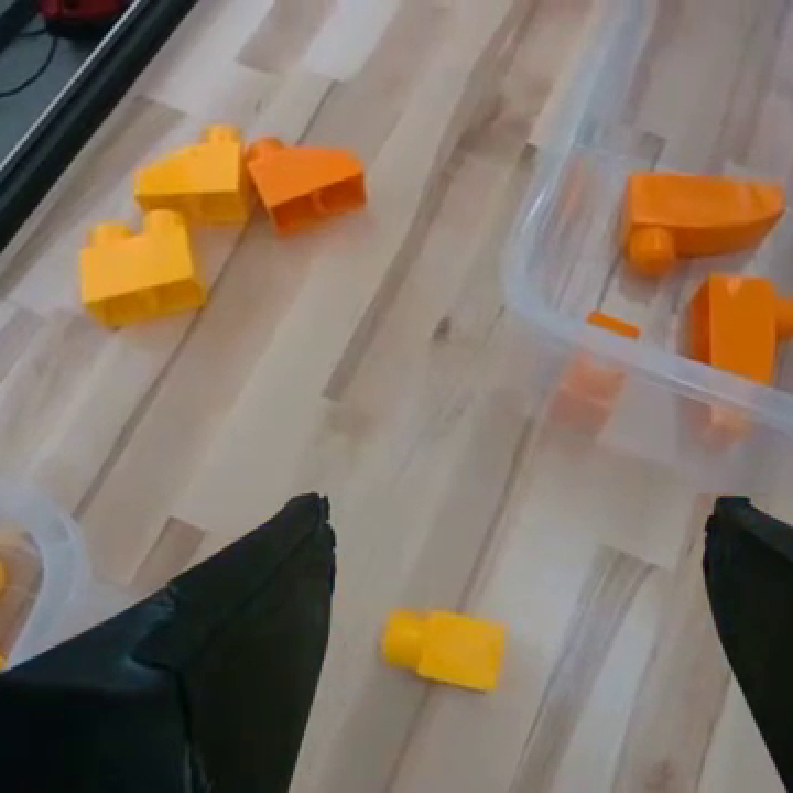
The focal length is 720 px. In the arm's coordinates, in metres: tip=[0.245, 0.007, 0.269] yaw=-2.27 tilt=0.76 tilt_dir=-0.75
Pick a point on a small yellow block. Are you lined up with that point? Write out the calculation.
Small yellow block: pixel (443, 646)
Where the gripper would land if it went straight down: (455, 652)
Gap right in the picture ≈ -0.006 m
Gap up in the picture ≈ 0.002 m
Picture right, in the arm's axes = (cos(yaw), sin(yaw)) = (cos(-2.27), sin(-2.27)) = (-0.644, -0.765)
Picture up, in the arm's axes = (-sin(yaw), cos(yaw)) = (0.765, -0.644)
Move = gap right × picture right + gap up × picture up = -0.006 × (-0.644, -0.765) + 0.002 × (0.765, -0.644) = (0.005, 0.003) m
Goal = tip + move = (0.245, 0.007) + (0.005, 0.003) = (0.250, 0.010) m
Distance to move = √(0.005² + 0.003²) = 0.006 m
Lined up (within 0.02 m)? 0.006 < 0.02, so yes
